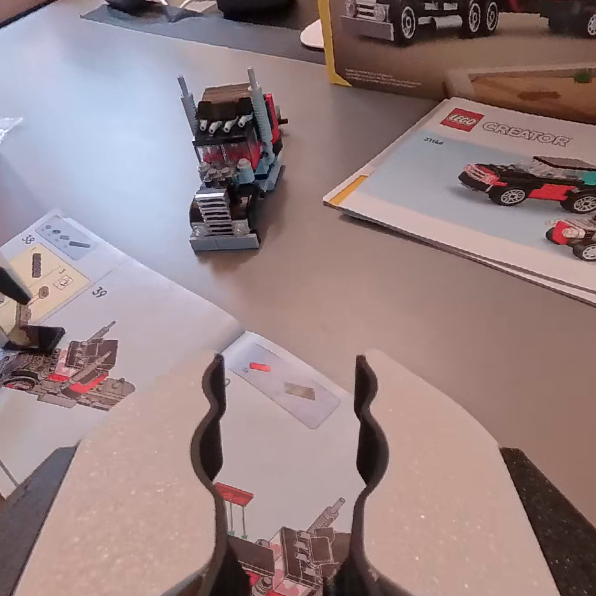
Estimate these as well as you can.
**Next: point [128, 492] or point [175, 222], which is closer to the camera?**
When point [128, 492] and point [175, 222] are compared by distance to the camera, the closer is point [128, 492].

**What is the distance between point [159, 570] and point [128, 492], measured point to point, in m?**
Point [159, 570] and point [128, 492] are 0.017 metres apart.

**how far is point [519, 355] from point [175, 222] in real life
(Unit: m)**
The estimated distance from point [519, 355] to point [175, 222] is 0.217 metres.

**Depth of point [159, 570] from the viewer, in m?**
By my estimate, point [159, 570] is 0.065 metres from the camera.

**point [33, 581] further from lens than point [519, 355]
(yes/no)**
no

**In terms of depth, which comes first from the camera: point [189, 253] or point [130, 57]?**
Of point [189, 253] and point [130, 57], the one in front from the camera's view is point [189, 253].

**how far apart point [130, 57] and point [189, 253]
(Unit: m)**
The segment joining point [130, 57] and point [189, 253] has a length of 0.332 metres.

